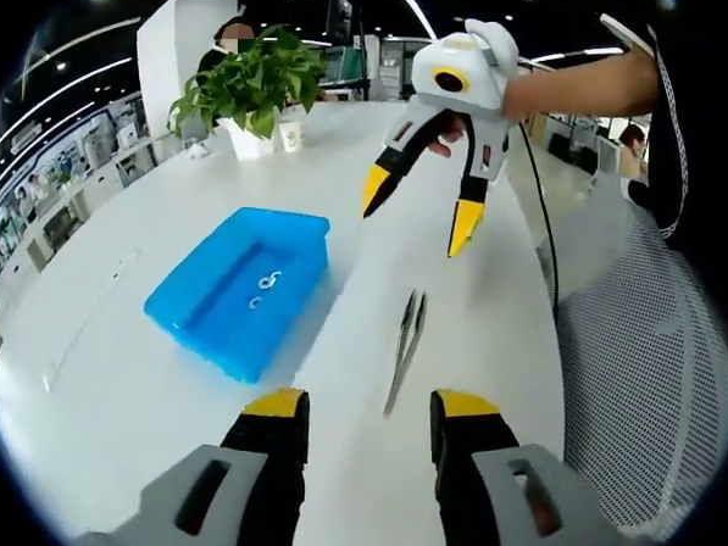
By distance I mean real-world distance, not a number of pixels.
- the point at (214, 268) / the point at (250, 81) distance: 39 cm
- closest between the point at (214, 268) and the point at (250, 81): the point at (214, 268)
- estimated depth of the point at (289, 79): 43 cm
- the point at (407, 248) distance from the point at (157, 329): 30 cm
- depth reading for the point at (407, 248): 30 cm
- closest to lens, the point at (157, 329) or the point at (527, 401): the point at (527, 401)
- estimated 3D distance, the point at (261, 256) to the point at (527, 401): 31 cm
